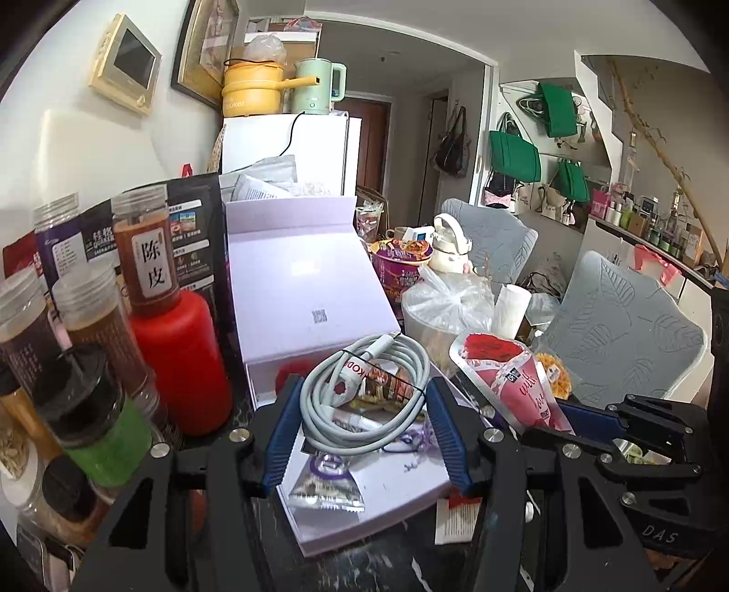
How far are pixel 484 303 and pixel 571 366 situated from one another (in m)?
0.391

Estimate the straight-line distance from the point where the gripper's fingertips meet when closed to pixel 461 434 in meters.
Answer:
0.061

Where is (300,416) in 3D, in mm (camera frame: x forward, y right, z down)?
(106, -25, 44)

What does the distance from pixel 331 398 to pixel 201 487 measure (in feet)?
0.225

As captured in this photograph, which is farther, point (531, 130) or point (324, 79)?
point (531, 130)

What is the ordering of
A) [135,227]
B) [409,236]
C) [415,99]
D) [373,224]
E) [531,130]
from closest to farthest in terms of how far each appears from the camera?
[135,227], [409,236], [373,224], [531,130], [415,99]

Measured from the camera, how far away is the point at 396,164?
3312mm

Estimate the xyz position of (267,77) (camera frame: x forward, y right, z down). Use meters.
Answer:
(0.667, -0.324, -0.784)

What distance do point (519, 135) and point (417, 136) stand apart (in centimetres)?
155.6

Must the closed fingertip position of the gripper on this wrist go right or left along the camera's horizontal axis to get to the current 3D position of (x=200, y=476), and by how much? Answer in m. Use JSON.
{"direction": "left", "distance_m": 0.046}

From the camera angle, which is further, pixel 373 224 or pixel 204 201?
pixel 373 224

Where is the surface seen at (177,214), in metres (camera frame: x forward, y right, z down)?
(0.277, -0.230, -0.116)

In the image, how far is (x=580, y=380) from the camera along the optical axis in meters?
0.515

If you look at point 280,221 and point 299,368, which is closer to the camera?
point 299,368

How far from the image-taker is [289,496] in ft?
0.653

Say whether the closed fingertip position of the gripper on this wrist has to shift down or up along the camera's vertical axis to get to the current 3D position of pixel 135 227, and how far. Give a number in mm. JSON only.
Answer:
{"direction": "up", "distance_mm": 103}

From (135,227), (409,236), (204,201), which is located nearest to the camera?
(135,227)

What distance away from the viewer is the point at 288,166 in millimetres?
531

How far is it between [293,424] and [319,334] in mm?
268

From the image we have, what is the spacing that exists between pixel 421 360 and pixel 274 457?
90 mm

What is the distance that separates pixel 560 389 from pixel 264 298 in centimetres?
44.6

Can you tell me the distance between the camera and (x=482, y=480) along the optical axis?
0.203 ft

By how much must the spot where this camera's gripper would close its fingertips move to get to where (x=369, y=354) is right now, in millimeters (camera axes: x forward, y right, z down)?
(9, 3, -12)

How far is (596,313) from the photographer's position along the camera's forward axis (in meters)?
0.521

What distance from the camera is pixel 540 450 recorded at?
6.9 cm

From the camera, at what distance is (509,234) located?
28.09 inches

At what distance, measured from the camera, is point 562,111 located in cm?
135.4
